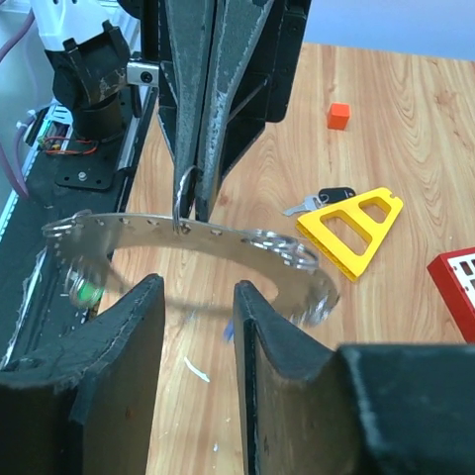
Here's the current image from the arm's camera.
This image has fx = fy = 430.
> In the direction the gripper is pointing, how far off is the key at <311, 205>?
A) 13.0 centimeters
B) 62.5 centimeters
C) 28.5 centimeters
C
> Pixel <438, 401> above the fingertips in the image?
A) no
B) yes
A
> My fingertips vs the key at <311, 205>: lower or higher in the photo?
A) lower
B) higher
A
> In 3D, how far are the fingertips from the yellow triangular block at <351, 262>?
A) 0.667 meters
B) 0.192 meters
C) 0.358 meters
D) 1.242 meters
C
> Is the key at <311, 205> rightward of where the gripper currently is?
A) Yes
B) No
A
